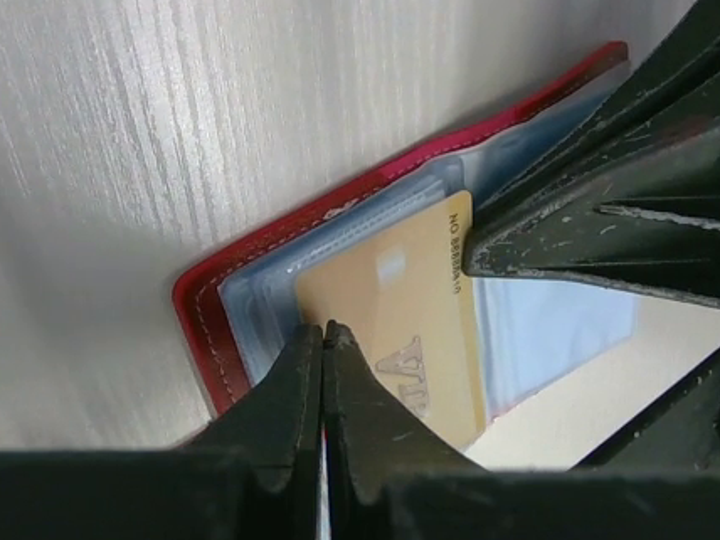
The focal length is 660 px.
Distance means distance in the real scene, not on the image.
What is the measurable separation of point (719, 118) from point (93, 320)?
137mm

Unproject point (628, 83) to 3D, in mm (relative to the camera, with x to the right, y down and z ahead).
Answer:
(66, -46, 165)

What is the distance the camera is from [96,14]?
0.355 feet

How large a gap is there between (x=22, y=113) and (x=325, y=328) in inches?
3.12

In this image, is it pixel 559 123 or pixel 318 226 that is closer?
pixel 318 226

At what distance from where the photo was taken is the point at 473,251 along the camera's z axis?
0.171 metres

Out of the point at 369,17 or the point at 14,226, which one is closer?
the point at 14,226

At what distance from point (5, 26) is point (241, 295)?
6.8 cm

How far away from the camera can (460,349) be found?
18.7 centimetres

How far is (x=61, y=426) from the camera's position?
0.130 metres

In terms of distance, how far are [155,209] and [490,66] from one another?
0.315 ft

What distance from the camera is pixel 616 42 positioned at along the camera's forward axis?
0.201 meters

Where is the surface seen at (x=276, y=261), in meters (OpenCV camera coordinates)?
(-0.018, -0.002, 0.143)

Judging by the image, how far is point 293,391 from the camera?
102 millimetres

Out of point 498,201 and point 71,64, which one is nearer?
point 71,64

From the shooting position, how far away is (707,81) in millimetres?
150

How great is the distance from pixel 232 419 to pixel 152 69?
67 mm

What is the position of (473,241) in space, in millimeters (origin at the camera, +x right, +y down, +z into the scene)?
(29, -7, 171)

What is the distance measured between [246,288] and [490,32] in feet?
0.298

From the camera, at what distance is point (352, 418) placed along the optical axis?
0.300 feet

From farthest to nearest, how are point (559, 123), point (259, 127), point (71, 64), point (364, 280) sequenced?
point (559, 123), point (364, 280), point (259, 127), point (71, 64)

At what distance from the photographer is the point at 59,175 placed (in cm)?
11.3

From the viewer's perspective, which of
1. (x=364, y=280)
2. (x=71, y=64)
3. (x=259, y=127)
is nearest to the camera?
(x=71, y=64)
